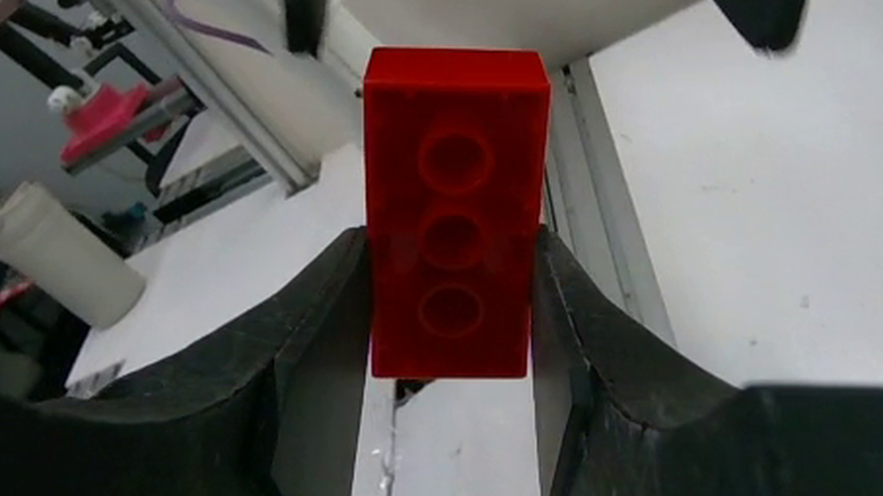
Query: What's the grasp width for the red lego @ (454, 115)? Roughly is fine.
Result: 3 cm or so.
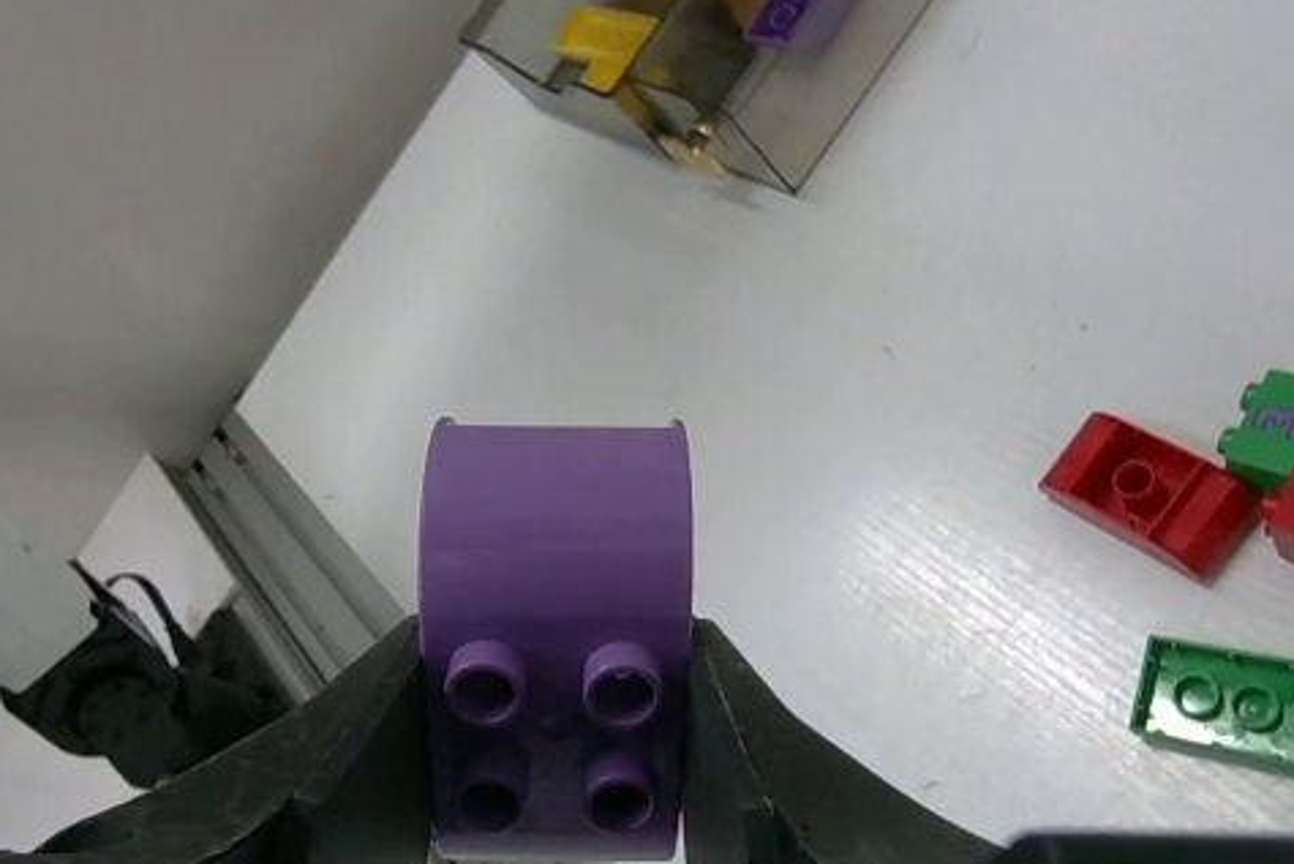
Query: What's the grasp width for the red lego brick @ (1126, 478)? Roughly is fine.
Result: 4 cm or so.
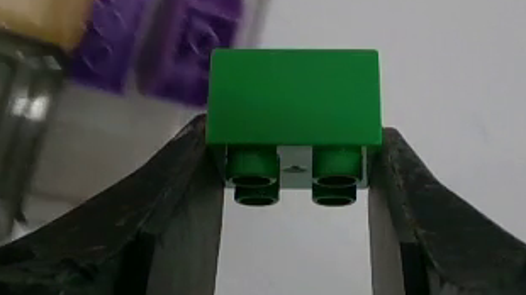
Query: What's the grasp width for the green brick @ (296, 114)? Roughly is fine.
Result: 3 cm or so.
